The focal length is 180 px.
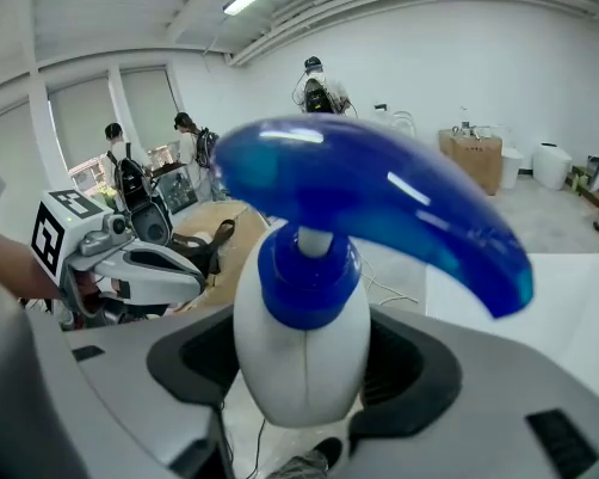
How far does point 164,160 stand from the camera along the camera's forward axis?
2138 millimetres

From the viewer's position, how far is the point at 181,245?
0.905 meters

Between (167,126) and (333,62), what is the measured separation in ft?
9.006

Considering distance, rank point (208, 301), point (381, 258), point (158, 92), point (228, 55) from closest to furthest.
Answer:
point (208, 301)
point (381, 258)
point (158, 92)
point (228, 55)

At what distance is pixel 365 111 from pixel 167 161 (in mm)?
3145

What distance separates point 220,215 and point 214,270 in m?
0.355

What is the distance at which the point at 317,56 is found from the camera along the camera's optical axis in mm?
2028

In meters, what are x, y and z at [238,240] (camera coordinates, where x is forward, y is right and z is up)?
(0.946, -0.329, -0.010)

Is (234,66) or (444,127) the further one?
(234,66)

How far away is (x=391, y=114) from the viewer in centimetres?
214.7

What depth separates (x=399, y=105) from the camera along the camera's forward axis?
6.638 feet

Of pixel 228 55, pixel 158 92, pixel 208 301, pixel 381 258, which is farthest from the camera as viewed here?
pixel 228 55

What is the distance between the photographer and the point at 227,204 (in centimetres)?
116.4

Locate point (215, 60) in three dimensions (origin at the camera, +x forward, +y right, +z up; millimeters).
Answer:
(2073, -1508, 3035)

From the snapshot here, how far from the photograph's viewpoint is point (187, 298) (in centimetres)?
15.6

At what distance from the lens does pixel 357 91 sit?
2.160 metres

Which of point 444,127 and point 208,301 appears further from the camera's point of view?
point 444,127

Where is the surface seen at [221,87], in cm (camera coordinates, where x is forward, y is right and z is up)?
(232.3, -137.6, 254.8)

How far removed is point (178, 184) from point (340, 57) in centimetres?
323.1

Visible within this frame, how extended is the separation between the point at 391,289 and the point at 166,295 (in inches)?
48.03

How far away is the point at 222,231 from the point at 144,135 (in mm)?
2392

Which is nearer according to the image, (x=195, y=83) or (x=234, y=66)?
(x=195, y=83)

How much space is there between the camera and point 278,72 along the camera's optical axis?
2.413m
